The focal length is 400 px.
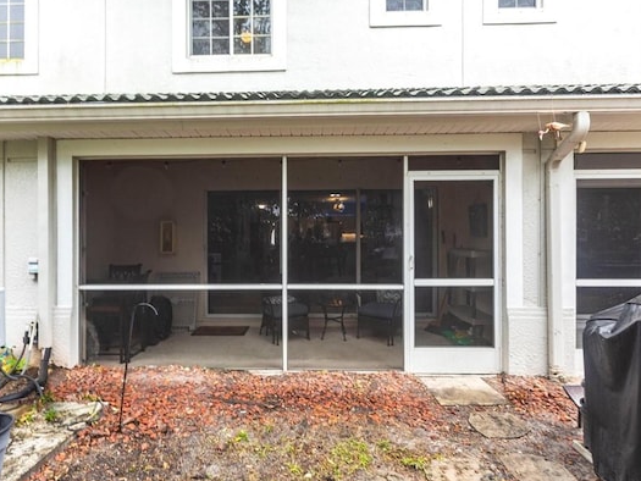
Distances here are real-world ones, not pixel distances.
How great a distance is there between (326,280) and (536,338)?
8.31 feet

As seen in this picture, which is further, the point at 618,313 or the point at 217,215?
the point at 217,215

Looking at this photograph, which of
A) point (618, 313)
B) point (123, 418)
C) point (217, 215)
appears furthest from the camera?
point (217, 215)

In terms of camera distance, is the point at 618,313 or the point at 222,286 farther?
the point at 222,286

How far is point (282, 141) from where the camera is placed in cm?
477

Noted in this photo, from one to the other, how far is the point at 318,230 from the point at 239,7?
3.18 metres

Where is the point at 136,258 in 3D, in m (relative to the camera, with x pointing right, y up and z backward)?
(-2.82, -0.27, -6.03)

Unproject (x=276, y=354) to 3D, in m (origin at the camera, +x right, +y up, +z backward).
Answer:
(-0.57, -1.47, -5.17)

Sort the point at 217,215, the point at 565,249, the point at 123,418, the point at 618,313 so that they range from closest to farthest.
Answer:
the point at 618,313
the point at 123,418
the point at 565,249
the point at 217,215

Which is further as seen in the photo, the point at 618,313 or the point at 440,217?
the point at 440,217

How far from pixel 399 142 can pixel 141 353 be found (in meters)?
4.29

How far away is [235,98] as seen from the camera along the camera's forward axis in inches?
164

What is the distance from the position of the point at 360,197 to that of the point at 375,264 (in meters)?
0.87

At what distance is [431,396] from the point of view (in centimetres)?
428

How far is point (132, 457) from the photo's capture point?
2953 millimetres

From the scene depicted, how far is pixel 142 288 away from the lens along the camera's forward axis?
4.98 metres

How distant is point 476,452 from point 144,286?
4040 mm

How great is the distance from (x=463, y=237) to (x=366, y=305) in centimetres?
143

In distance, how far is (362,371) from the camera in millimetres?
4927

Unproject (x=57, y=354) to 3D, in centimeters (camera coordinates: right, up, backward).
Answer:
(-319, -139, -472)

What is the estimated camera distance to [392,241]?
5063mm

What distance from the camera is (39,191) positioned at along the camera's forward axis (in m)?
4.66

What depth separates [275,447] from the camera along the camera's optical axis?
3153 mm
